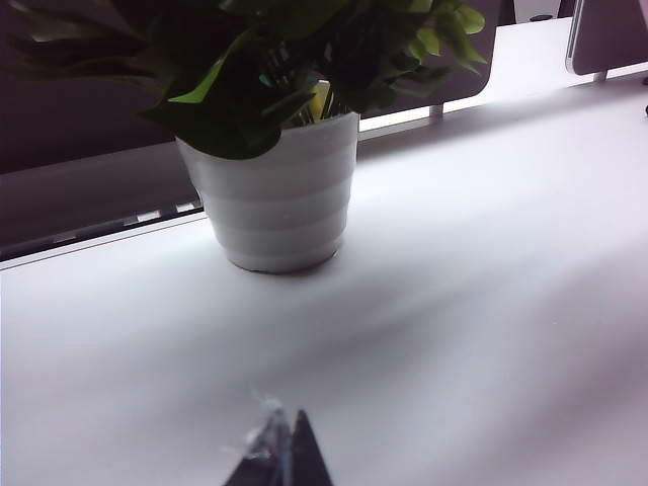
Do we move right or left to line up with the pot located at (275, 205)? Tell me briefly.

Left, I think.

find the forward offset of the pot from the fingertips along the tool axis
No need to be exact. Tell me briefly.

25 cm.

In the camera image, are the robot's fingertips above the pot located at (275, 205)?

No.

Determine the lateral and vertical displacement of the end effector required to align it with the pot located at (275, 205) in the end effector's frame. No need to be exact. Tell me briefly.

Move 4 cm to the left and 6 cm down.

